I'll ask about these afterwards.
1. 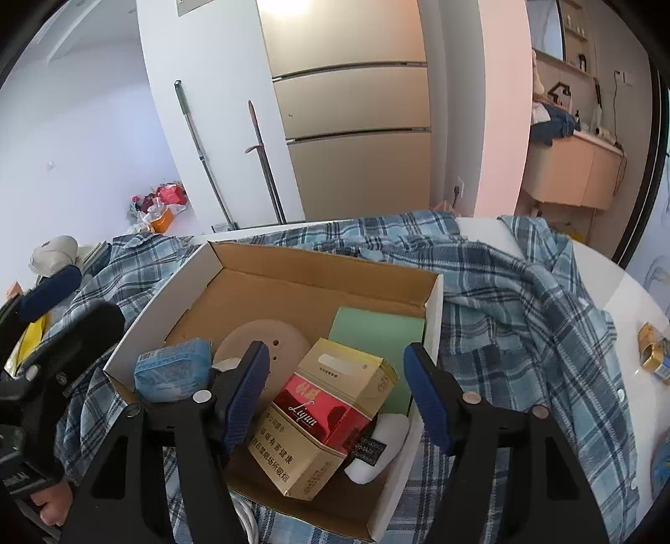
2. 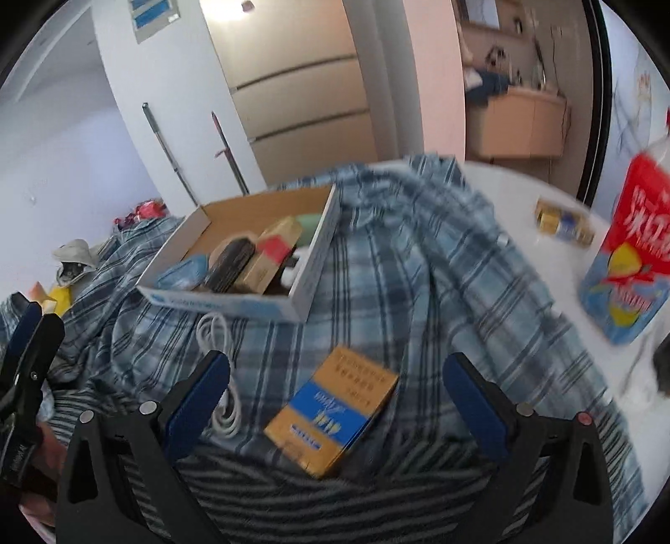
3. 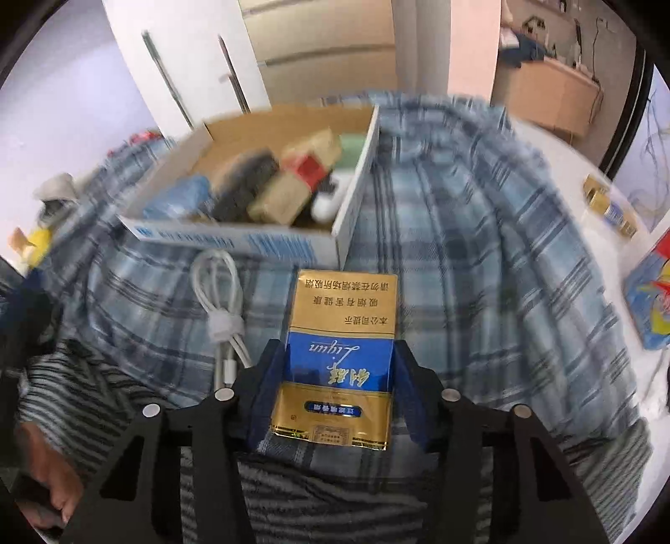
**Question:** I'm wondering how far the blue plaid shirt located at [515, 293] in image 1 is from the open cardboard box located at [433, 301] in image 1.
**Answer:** Around 0.078 m.

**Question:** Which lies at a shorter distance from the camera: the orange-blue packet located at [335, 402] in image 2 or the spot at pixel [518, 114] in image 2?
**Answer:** The orange-blue packet located at [335, 402] in image 2 is closer.

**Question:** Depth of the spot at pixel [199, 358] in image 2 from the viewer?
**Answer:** Looks like 0.224 m.

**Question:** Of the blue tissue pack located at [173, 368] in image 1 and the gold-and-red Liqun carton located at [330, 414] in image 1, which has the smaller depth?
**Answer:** Closer: the gold-and-red Liqun carton

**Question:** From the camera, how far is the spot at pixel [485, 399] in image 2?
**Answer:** The camera is 0.067 m from the spot at pixel [485, 399] in image 2.

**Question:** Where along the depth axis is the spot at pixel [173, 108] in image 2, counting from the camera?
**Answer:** I'd say 1.093 m.

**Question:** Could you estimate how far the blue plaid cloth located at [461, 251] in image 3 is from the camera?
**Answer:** The blue plaid cloth located at [461, 251] in image 3 sits about 0.170 m away.

